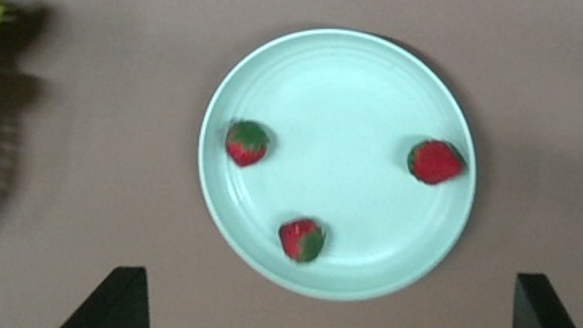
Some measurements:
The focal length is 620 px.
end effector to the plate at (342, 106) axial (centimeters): 29.2
